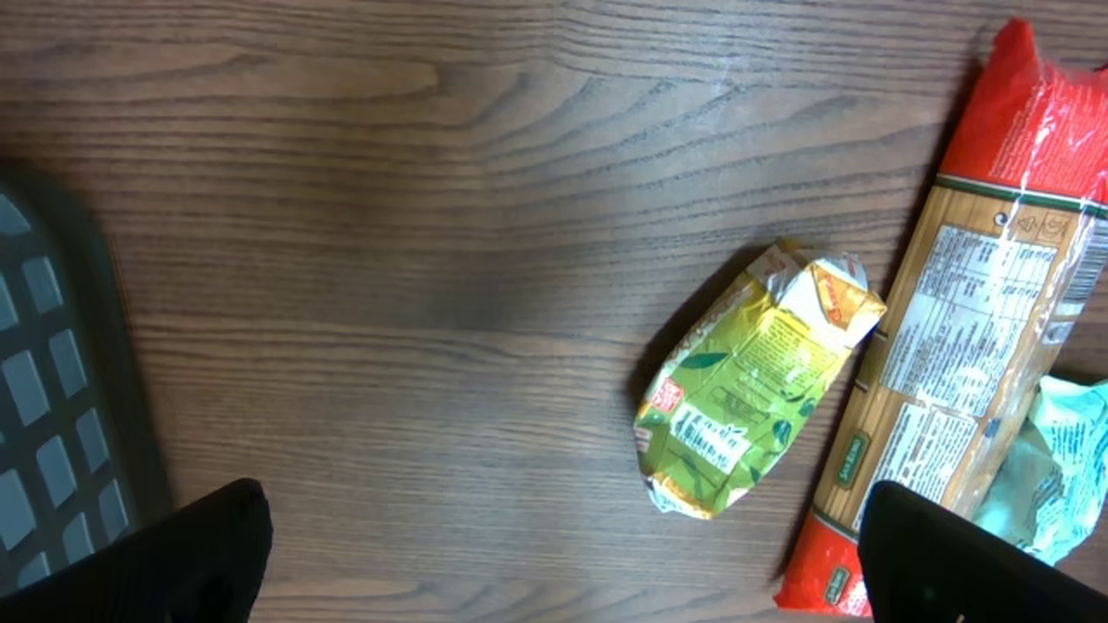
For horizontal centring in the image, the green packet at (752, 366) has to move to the left.
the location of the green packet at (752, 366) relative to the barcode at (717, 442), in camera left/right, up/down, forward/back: 1.0 cm right, 3.7 cm up and 1.8 cm back
